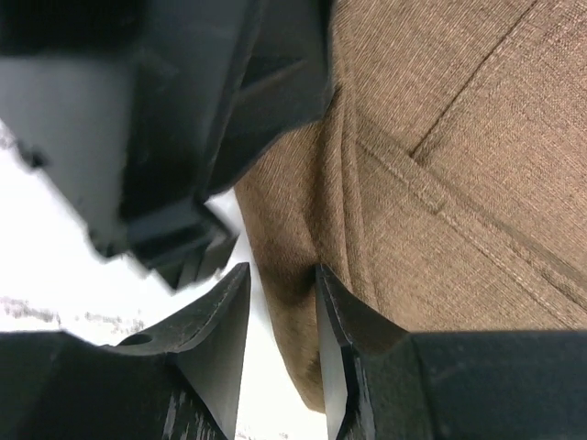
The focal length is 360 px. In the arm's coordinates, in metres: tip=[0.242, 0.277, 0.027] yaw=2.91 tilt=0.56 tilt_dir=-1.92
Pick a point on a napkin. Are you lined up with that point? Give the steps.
Napkin: pixel (440, 137)
Spot straight below the gripper: (281, 269)
Gap right in the picture: about 0.067 m
Gap up in the picture: about 0.052 m
Picture right, in the arm's axes = (cos(yaw), sin(yaw)) = (cos(2.91), sin(2.91)) = (-0.973, 0.230)
Picture up, in the arm's axes = (-sin(yaw), cos(yaw)) = (-0.230, -0.973)
Move = gap right * picture right + gap up * picture up = 0.067 * (-0.973, 0.230) + 0.052 * (-0.230, -0.973) = (-0.077, -0.035) m
New position = tip + move = (0.242, 0.277) + (-0.077, -0.035) = (0.165, 0.242) m
Distance to move = sqrt((-0.077)^2 + (-0.035)^2) = 0.085 m
Lined up (within 0.02 m)? 0.085 >= 0.02, so no
